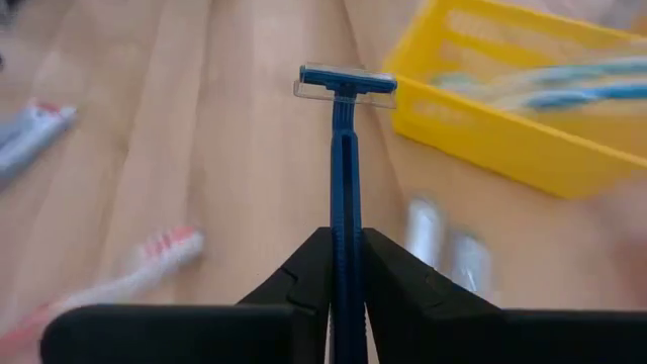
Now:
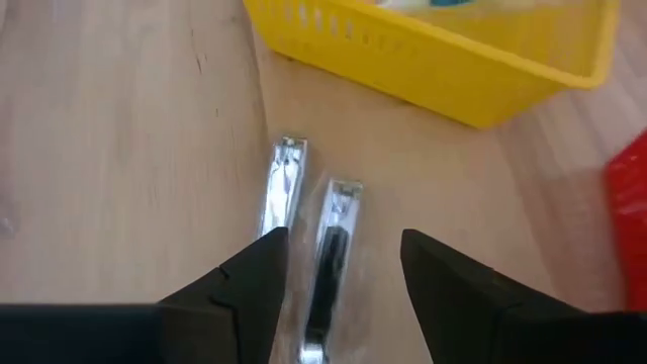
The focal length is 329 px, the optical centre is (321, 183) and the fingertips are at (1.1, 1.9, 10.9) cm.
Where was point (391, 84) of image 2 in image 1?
[492, 161]
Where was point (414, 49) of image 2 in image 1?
[520, 138]
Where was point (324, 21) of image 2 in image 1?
[447, 115]
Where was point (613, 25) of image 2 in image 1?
out of view
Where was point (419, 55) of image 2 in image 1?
[523, 142]
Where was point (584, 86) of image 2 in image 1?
out of view
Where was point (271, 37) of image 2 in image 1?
[398, 122]
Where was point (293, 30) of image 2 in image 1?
[418, 119]
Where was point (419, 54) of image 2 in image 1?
[523, 142]
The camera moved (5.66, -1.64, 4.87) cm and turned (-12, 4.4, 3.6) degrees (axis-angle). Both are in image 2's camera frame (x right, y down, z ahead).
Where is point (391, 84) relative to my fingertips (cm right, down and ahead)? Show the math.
In image 1: (492, 161)
Lens distortion: small
Without the rotation = (492, 161) rotated by (12, -4.4, -3.6) degrees = (463, 82)
Shift in x = 463 - 391 = 72 px
Pixels from centre = 463 - 321 = 142 px
Depth = (focal length * move right - pixels from centre * move ahead) / shift = (329 * 5.66 - 142 * 4.87) / 72 = (1862.14 - 691.54) / 72 = 1170.6 / 72 = 16.3 cm
Right of the camera = (x - centre x) * depth / focal length = (391 - 321) * 16.3 / 329 = 3.5 cm
Down from the camera = (y - centre y) * depth / focal length = (84 - 183) * 16.3 / 329 = -4.9 cm
Offset = (right, down, depth) - fingertips = (3.5, -4.9, 16.3) - (1.1, 1.9, 10.9) = (2.4, -6.8, 5.4) cm
Between the fingers? no
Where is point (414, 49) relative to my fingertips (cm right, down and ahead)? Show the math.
In image 1: (520, 138)
Lens distortion: small
Without the rotation = (520, 138) rotated by (12, -4.4, -3.6) degrees = (491, 56)
Shift in x = 491 - 414 = 77 px
Pixels from centre = 491 - 321 = 170 px
Depth = (focal length * move right - pixels from centre * move ahead) / shift = (329 * 5.66 - 170 * 4.87) / 77 = (1862.14 - 827.9) / 77 = 1034.24 / 77 = 13.4 cm
Right of the camera = (x - centre x) * depth / focal length = (414 - 321) * 13.4 / 329 = 3.8 cm
Down from the camera = (y - centre y) * depth / focal length = (49 - 183) * 13.4 / 329 = -5.5 cm
Offset = (right, down, depth) - fingertips = (3.8, -5.5, 13.4) - (1.1, 1.9, 10.9) = (2.7, -7.4, 2.5) cm
Between the fingers? no
